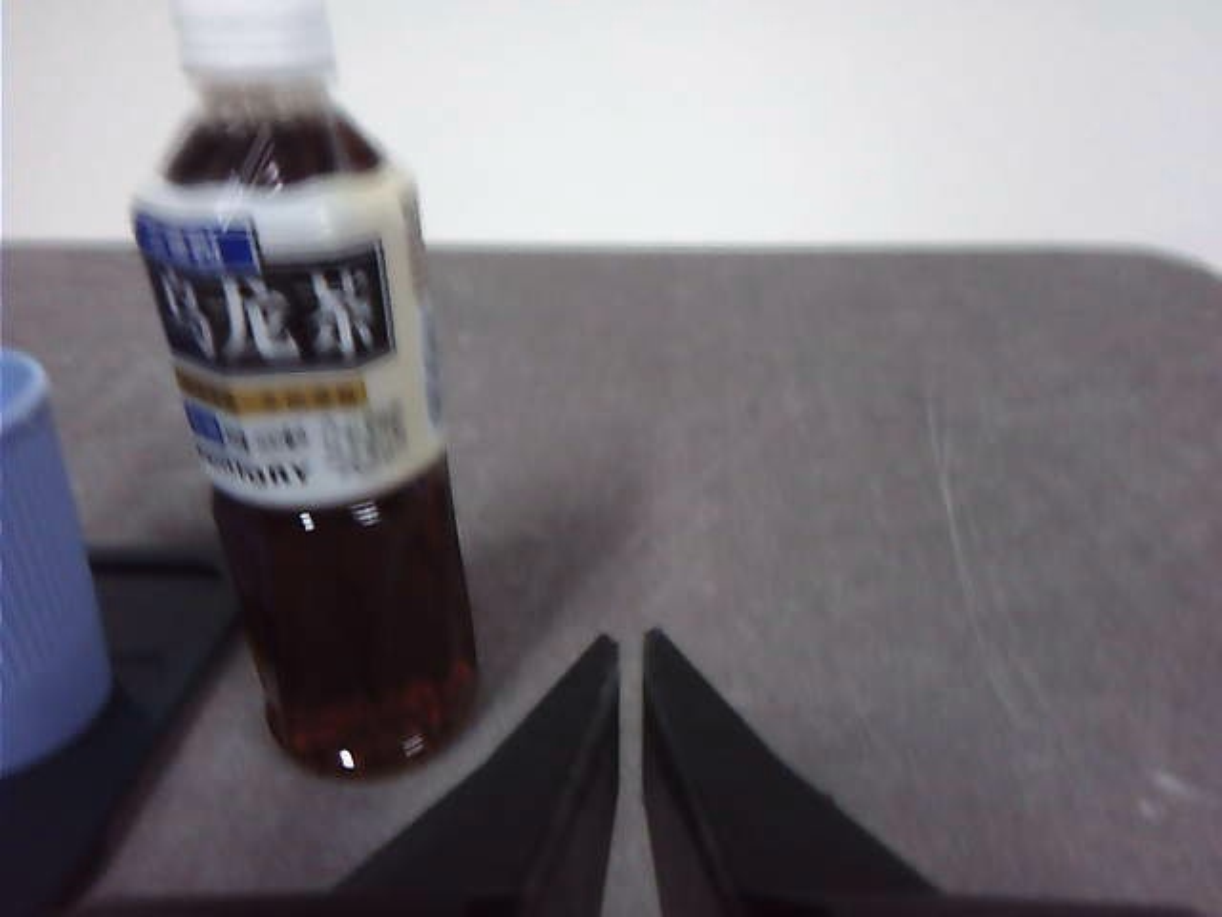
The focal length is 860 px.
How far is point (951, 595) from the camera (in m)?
0.33
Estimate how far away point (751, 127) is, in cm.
64.9
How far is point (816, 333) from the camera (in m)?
0.54
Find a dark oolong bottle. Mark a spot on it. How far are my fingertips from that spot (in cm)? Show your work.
Where the fingertips would meet: pixel (633, 661), depth ~ 12.3 cm
Dark oolong bottle: pixel (314, 404), depth ~ 19.4 cm
Ahead = object depth - fingertip depth = 19.4 - 12.3 = 7.1 cm
Right of the fingertips ~ -7.1 cm
Down from the fingertips ~ -4.1 cm
Total distance = sqrt(ahead**2 + right**2 + down**2) = sqrt(7.1**2 + (-7.1)**2 + (-4.1)**2) = 10.8 cm
